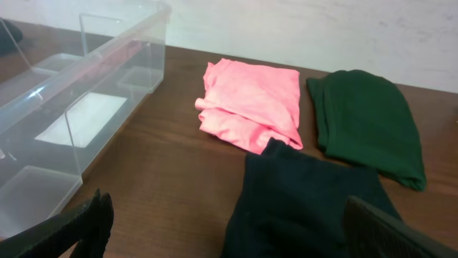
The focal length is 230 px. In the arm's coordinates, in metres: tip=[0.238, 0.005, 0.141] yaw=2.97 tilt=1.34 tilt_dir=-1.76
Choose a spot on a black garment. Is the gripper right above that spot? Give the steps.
Black garment: at (285, 225)
Spot straight below the gripper: below the picture
Gap right in the picture ≈ 0.064 m
Gap up in the picture ≈ 0.065 m
Picture right, in the arm's axes = (cos(yaw), sin(yaw)) = (cos(2.97), sin(2.97)) = (-0.985, 0.171)
Picture up, in the arm's axes = (-sin(yaw), cos(yaw)) = (-0.171, -0.985)
Move = gap right * picture right + gap up * picture up = 0.064 * (-0.985, 0.171) + 0.065 * (-0.171, -0.985) = (-0.074, -0.053) m
Goal = tip + move = (0.238, 0.005) + (-0.074, -0.053) = (0.164, -0.048) m
Length of the move = sqrt((-0.074)^2 + (-0.053)^2) = 0.091 m
Lined up (within 0.02 m)? 0.091 >= 0.02, so no
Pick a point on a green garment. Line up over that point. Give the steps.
Green garment: at (368, 132)
Spot straight below the gripper: below the picture
Gap right in the picture ≈ 0.214 m
Gap up in the picture ≈ 0.213 m
Picture right, in the arm's axes = (cos(yaw), sin(yaw)) = (cos(2.97), sin(2.97)) = (-0.985, 0.171)
Picture up, in the arm's axes = (-sin(yaw), cos(yaw)) = (-0.171, -0.985)
Move = gap right * picture right + gap up * picture up = 0.214 * (-0.985, 0.171) + 0.213 * (-0.171, -0.985) = (-0.247, -0.173) m
Goal = tip + move = (0.238, 0.005) + (-0.247, -0.173) = (-0.009, -0.168) m
Length of the move = sqrt((-0.247)^2 + (-0.173)^2) = 0.302 m
Lined up before moving (within 0.02 m)? 0.302 >= 0.02, so no
